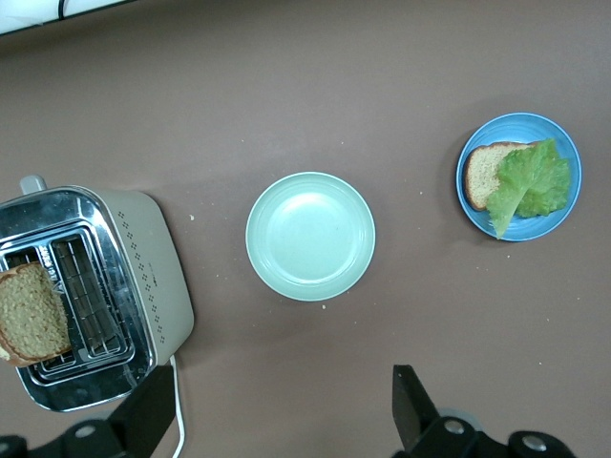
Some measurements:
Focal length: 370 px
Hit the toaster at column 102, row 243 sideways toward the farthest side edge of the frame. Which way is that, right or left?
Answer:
Right
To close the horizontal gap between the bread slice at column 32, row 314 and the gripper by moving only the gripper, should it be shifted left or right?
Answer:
Left
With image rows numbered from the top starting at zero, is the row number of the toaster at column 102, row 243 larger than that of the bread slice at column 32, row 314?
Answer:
No
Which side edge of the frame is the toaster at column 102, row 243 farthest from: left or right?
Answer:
Right
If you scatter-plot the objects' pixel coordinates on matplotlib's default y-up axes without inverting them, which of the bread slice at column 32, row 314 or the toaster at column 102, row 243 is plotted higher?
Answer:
The bread slice
